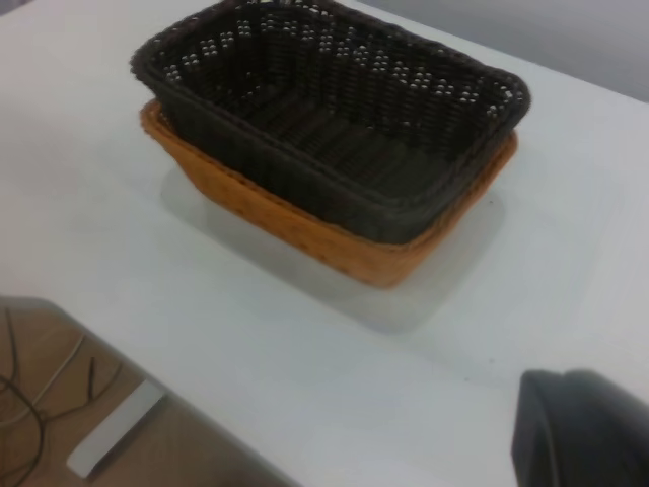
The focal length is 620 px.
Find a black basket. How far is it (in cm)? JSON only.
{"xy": [359, 119], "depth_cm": 62.0}
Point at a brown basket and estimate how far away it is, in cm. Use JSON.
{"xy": [379, 264], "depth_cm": 45.4}
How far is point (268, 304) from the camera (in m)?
0.518
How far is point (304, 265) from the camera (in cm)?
54.1
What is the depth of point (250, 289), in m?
0.528
